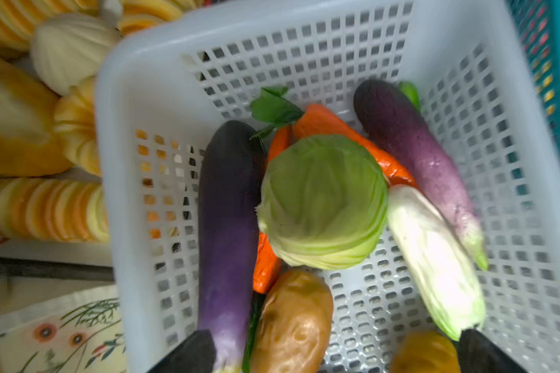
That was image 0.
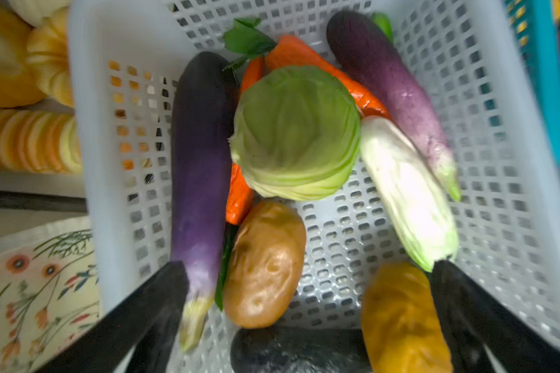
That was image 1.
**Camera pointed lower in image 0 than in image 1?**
No.

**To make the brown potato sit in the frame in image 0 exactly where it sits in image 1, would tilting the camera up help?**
No.

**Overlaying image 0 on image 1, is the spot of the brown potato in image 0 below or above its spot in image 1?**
Below.

